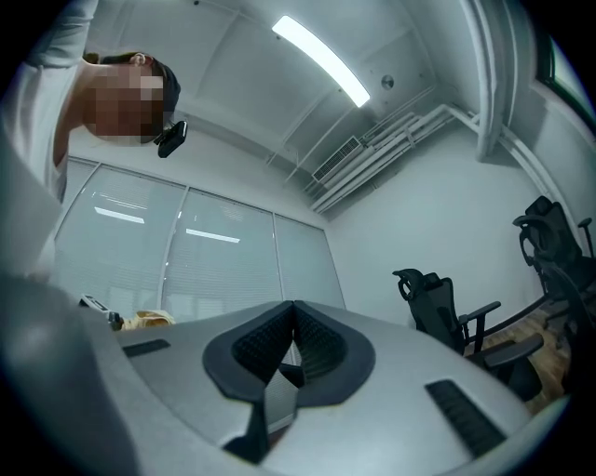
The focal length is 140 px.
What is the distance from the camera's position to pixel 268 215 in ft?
6.207

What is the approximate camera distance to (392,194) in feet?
6.672

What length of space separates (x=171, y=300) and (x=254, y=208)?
1.359 meters

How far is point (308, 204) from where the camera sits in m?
2.749

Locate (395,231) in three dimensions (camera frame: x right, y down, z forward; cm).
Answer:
(150.7, -7.1, 189.7)

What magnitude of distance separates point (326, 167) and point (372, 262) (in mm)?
1678

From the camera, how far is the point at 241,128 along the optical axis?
1.711 metres

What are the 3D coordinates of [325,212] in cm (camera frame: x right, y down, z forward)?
(63.1, -51.7, 305.4)

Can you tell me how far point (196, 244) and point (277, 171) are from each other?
82.49 inches

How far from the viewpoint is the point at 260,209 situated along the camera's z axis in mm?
1835

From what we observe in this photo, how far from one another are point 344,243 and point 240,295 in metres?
2.006

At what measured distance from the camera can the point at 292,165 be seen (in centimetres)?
266.5

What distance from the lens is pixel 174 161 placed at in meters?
1.268

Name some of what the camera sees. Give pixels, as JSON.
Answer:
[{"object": "chair", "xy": [433, 308]}]

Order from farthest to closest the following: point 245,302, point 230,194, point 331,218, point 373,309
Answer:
point 331,218, point 373,309, point 230,194, point 245,302

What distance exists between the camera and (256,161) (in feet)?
7.614

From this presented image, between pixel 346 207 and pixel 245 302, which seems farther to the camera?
pixel 346 207

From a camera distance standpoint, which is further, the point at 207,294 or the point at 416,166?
the point at 416,166
